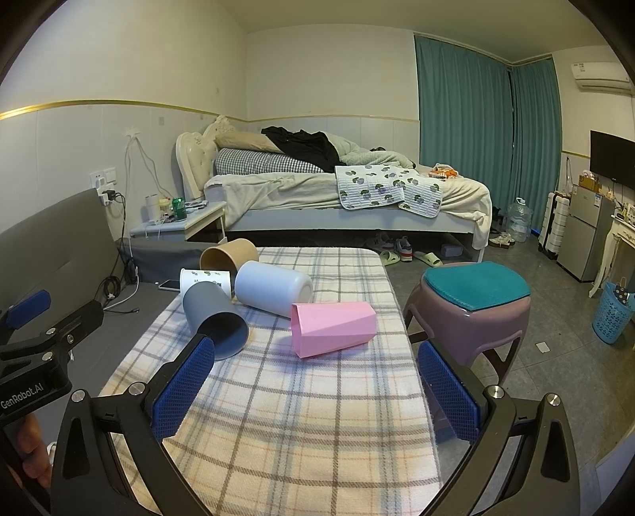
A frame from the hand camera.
Q1. First claim: the brown paper cup seen at (228, 254) is closer to the camera than the pink faceted cup seen at (333, 328). Second claim: the pink faceted cup seen at (333, 328) is closer to the camera than the brown paper cup seen at (228, 254). Which should be accepted, the first claim or the second claim?
A1. the second claim

Q2. Rotate this picture by 180°. Which side is the pink faceted cup seen at (333, 328) on relative to the brown paper cup seen at (228, 254), right or left?
A2. left

Q3. If this photo is mirrored horizontally, which side of the pink faceted cup seen at (333, 328) will the white leaf-print cup seen at (206, 276) be on, right or left?
A3. right

